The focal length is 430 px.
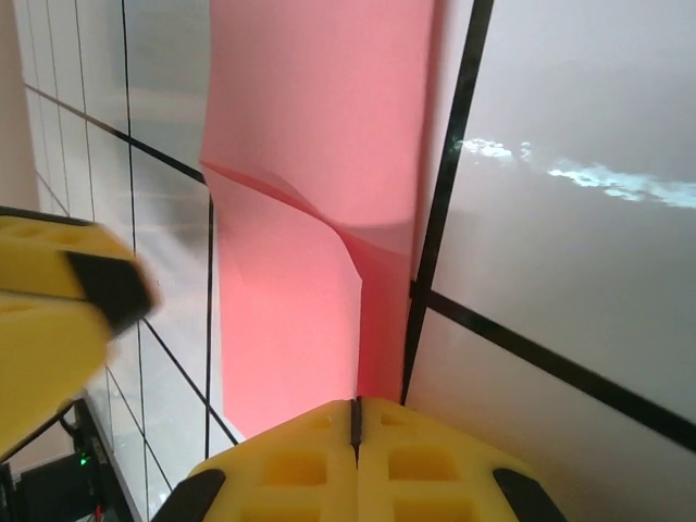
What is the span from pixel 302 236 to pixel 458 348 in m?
0.053

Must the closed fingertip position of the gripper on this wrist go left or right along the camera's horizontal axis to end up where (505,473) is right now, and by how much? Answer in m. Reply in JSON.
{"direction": "right", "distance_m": 0.021}

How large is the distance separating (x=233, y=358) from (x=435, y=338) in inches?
3.93

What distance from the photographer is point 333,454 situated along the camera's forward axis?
0.069 meters

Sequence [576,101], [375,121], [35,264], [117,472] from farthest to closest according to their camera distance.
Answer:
[117,472], [35,264], [375,121], [576,101]

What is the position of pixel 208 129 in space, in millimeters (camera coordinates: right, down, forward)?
(-49, -48, 151)

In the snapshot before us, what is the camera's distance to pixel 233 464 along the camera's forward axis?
0.065 metres

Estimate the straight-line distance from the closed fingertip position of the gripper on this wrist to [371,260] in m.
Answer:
0.036

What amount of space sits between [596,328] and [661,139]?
0.027 m

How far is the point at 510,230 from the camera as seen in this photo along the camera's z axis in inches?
2.82

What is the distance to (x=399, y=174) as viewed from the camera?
8.7cm

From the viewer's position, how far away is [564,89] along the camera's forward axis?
62 mm

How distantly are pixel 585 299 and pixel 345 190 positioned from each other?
5.6 cm

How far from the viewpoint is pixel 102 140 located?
26.4cm

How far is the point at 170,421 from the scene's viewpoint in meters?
0.242

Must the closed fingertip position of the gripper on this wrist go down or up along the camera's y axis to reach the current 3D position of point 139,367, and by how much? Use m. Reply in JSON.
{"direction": "down", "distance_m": 0.031}

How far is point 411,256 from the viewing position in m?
0.088

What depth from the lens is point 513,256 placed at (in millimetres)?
72

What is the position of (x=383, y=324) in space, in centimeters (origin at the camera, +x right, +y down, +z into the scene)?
(0.8, 1.3, 9.7)

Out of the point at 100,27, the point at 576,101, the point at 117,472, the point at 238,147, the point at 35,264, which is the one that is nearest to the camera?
the point at 576,101

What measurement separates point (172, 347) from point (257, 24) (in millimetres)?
162

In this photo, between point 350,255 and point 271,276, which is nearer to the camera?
point 350,255

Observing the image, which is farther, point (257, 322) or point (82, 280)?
point (257, 322)

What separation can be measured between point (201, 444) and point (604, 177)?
205mm

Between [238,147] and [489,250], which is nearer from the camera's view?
[489,250]

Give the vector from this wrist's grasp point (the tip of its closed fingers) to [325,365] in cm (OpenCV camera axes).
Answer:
(-0.8, -0.7, 2.5)

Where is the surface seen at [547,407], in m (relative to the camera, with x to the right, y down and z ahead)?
(0.033, 0.024, 0.071)
